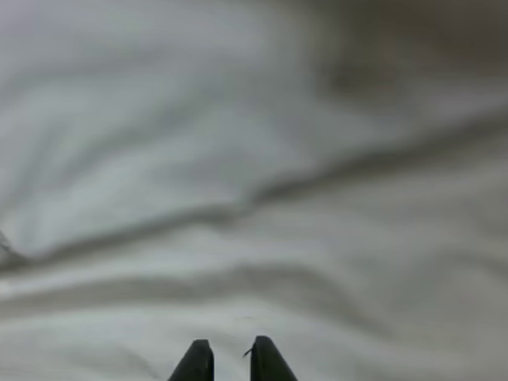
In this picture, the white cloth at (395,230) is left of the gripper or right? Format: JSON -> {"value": "right"}
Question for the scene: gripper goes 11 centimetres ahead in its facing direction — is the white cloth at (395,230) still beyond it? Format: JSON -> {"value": false}
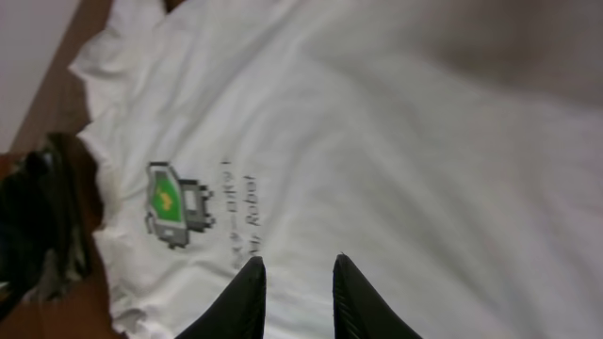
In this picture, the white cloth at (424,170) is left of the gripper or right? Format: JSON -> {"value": "right"}
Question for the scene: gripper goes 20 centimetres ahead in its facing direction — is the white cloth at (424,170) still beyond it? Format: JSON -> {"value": false}
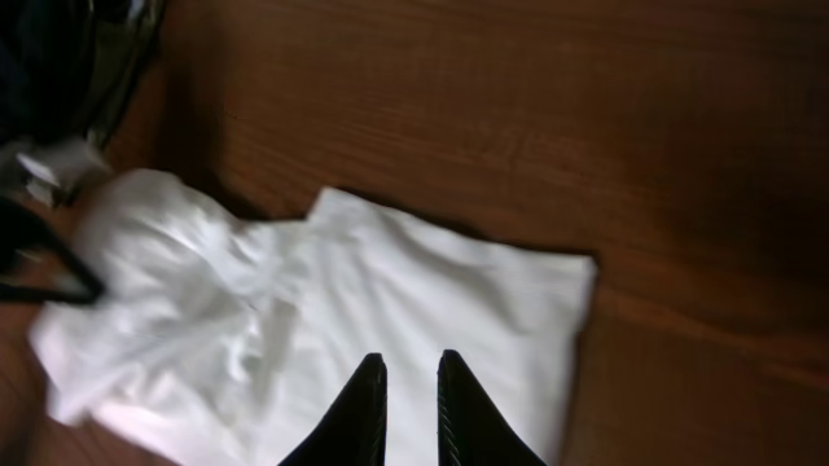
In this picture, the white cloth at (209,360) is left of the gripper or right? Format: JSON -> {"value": "left"}
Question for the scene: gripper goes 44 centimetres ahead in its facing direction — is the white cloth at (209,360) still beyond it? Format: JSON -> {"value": false}
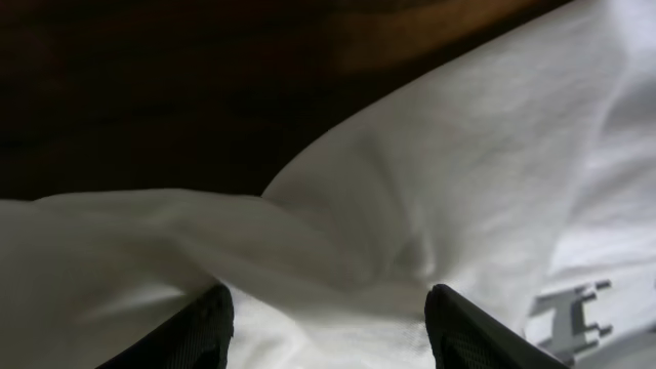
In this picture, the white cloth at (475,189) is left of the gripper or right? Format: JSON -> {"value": "right"}
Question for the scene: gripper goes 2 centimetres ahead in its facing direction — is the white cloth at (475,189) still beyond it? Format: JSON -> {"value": true}
